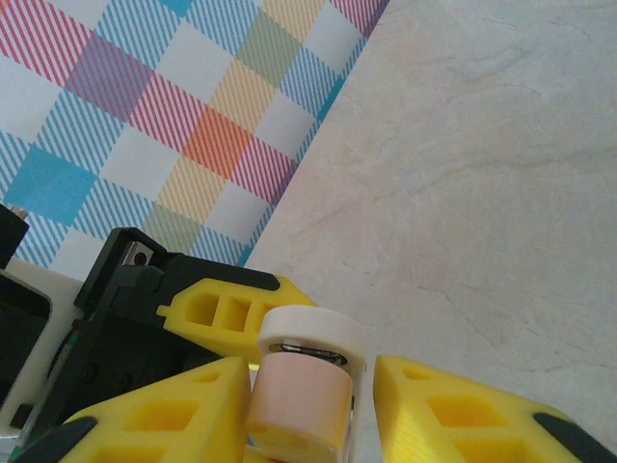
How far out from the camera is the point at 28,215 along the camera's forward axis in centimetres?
52.5

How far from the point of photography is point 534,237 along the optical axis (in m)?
0.266

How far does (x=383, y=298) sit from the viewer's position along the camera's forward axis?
35.5cm

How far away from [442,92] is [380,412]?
0.404m

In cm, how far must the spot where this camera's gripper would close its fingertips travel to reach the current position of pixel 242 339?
3.1

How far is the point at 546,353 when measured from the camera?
9.07 inches

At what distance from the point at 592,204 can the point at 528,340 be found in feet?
0.320

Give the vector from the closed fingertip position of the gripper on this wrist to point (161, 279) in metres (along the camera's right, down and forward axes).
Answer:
(-0.050, -0.019, 0.036)

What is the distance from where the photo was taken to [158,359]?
5.65 inches

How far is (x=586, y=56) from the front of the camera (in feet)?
0.964

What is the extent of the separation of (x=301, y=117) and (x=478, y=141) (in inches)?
15.09

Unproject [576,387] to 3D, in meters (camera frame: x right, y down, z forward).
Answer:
(0.154, 0.087, 0.212)

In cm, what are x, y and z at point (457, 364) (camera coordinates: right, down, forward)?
(11.1, 9.5, 27.2)

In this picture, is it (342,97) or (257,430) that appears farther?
(342,97)

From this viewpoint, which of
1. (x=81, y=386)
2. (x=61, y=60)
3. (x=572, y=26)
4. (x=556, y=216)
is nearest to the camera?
(x=81, y=386)

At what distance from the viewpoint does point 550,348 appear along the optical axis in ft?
0.752

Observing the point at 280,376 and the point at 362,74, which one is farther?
the point at 362,74

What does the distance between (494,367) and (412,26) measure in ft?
1.532

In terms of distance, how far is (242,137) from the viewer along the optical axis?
2.072 feet

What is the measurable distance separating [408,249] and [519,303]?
116mm

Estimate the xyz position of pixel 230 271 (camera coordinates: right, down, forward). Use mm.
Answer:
(-25, 13, 129)

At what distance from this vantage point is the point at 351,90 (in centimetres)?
58.7

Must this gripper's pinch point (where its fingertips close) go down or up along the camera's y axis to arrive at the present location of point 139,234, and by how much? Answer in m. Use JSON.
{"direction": "up", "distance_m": 0.034}

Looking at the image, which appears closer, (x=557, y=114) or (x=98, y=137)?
(x=557, y=114)

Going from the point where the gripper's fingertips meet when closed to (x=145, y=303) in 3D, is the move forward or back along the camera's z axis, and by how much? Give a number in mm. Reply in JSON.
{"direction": "forward", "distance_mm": 32}

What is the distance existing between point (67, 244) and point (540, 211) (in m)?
0.593

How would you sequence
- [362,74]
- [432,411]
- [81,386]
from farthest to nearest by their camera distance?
[362,74], [81,386], [432,411]
